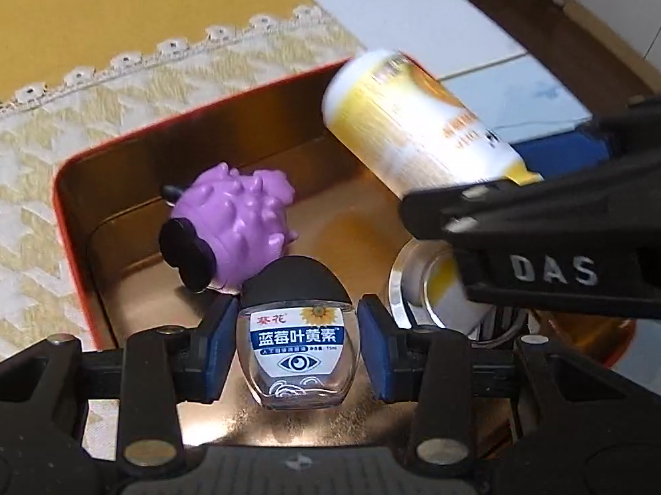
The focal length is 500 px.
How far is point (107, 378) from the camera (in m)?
0.091
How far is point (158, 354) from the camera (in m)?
0.091
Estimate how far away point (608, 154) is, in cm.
15.4
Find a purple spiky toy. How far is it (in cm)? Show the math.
Pixel: (226, 228)
Opposite edges: (162, 227), (288, 227)
Span in the image = 288 - 162 = 126 px
True span ≈ 5.3 cm
Depth = focal length · true span / span in the image = 500 · 5.3 / 126 = 21.0 cm
